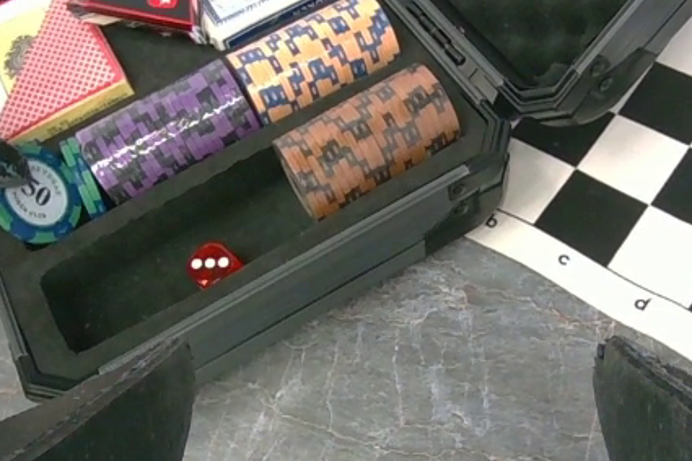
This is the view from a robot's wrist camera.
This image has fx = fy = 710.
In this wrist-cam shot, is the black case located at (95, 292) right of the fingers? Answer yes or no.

no

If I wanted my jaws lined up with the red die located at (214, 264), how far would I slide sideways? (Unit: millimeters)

left: 70 mm

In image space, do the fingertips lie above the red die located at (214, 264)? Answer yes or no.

no

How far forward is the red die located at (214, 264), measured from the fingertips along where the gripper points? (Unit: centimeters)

approximately 9.2 cm

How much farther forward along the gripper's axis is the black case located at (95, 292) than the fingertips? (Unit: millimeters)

approximately 94 mm

